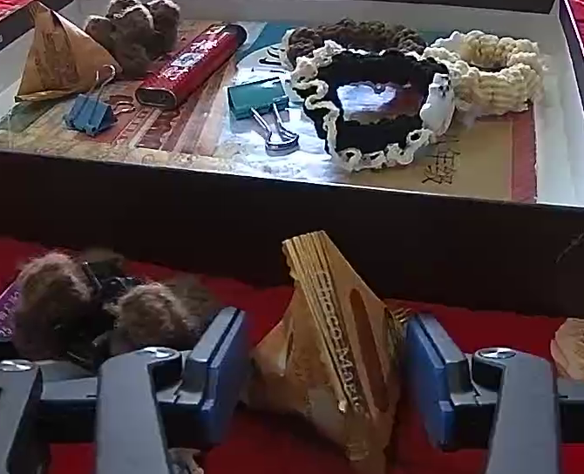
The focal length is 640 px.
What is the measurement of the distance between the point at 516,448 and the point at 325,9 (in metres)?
0.339

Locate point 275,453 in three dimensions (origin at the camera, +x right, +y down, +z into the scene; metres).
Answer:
(-0.005, 0.055, 0.159)

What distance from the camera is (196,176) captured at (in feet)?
0.644

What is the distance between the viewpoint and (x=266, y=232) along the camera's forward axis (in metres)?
0.202

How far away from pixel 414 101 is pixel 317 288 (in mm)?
149

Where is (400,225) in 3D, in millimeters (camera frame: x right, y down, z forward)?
(31, -3, 186)

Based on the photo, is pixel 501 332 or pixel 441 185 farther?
pixel 441 185

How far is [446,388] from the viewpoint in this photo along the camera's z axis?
100 mm

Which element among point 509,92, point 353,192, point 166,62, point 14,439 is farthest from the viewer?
point 166,62

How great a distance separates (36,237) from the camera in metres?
0.240

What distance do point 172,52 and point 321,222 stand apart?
214mm

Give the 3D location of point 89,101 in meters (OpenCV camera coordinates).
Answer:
(-0.099, -0.064, 0.301)

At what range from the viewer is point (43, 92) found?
31.9 cm

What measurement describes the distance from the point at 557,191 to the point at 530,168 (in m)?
0.023

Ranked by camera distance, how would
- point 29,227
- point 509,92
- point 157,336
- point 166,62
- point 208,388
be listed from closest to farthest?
point 208,388
point 157,336
point 29,227
point 509,92
point 166,62

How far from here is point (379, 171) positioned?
25.6 centimetres

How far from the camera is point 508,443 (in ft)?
0.234

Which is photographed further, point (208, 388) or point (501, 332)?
point (501, 332)

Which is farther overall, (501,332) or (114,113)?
(114,113)

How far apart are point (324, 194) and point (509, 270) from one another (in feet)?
0.194

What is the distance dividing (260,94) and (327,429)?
19.9cm

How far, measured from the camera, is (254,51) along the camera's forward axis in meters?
0.355

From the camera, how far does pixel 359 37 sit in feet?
1.097
